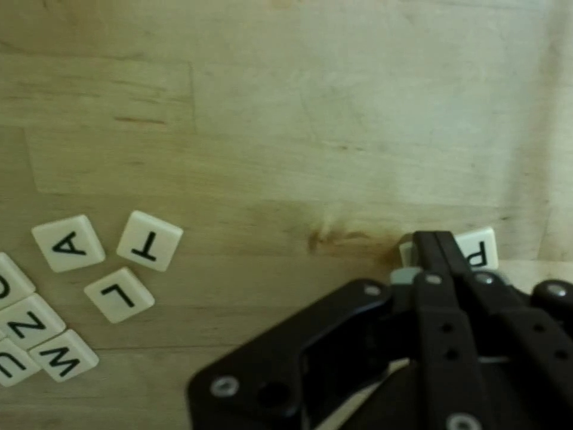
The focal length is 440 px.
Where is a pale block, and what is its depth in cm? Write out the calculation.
Pixel: (30, 323)
Edges: (6, 334), (53, 310)
Apparent size = √((53 - 6)² + (334 - 310)²) = 53 px
Physical size ≈ 2.0 cm
Distance from the camera = focal length × physical size / apparent size = 440 × 2.0 / 53 = 16.6 cm
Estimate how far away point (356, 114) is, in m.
0.15
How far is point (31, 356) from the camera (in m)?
0.17
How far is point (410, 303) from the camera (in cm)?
12.2
